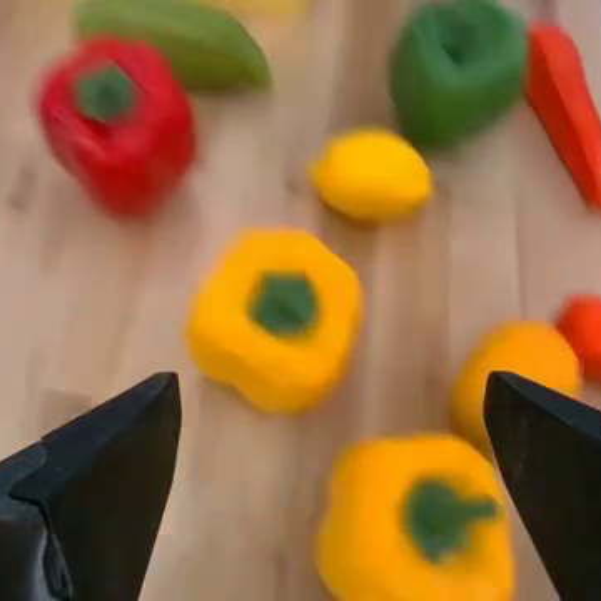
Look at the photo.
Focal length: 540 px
Assuming camera axes x right, y up, z backward, what's the position vector of the lemon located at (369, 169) with respect to the gripper fingertips, in mm? (37, 94, -188)
